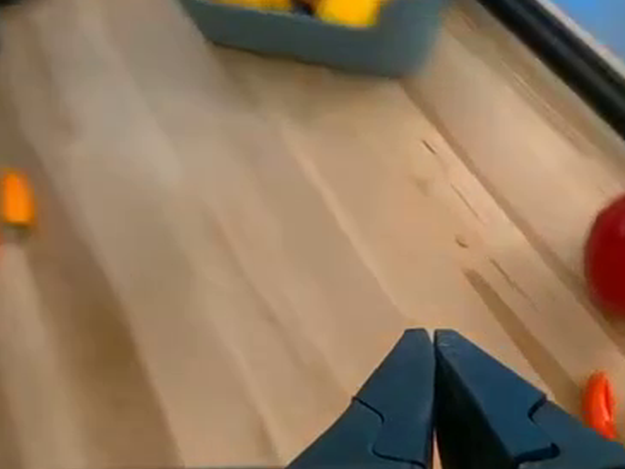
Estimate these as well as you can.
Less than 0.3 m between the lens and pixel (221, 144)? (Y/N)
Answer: N
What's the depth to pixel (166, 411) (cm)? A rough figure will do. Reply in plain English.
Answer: From the lens, pixel (166, 411) is about 30 cm away.
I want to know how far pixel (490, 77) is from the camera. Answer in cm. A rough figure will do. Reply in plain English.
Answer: Measured from the camera, pixel (490, 77) is 38 cm away.
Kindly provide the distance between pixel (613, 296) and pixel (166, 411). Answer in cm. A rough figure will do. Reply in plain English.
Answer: The segment joining pixel (613, 296) and pixel (166, 411) has a length of 24 cm.
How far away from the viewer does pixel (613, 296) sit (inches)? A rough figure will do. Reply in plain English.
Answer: From where the picture was taken, pixel (613, 296) is about 10 in away.
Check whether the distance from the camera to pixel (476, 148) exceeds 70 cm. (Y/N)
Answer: N
